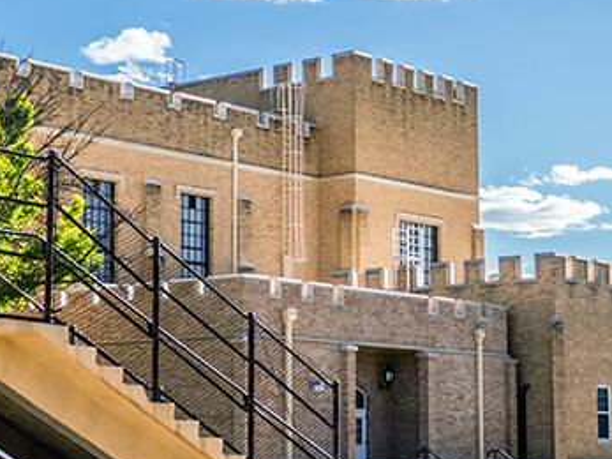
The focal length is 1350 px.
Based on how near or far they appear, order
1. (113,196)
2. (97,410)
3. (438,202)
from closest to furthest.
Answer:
(97,410), (113,196), (438,202)

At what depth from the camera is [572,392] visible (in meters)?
43.0

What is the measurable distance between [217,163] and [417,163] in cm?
906

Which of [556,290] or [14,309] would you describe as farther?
[556,290]

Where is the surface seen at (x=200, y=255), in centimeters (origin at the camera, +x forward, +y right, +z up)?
(4328, -339, -82)

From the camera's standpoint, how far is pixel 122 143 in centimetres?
4038

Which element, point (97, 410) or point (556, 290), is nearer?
point (97, 410)

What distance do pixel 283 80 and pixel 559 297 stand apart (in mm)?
12969

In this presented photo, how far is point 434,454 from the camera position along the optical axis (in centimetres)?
3784

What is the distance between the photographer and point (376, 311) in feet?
122

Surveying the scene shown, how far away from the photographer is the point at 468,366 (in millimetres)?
40115

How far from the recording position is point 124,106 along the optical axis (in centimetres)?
4048

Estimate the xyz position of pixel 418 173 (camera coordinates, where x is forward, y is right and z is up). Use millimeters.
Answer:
(49697, 4049, 2013)

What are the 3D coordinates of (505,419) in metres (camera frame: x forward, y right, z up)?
(41.08, 5.87, -5.64)

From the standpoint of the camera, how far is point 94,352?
13284 millimetres

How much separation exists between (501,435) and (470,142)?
15.1 m

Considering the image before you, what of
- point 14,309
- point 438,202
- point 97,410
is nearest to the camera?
point 97,410

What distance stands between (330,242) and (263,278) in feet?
44.1

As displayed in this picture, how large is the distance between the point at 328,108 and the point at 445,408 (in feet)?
43.0

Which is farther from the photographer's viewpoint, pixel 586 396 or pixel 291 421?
pixel 586 396

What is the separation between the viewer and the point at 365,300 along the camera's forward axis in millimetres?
36789

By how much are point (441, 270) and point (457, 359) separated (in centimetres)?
581

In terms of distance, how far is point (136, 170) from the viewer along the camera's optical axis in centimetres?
4093
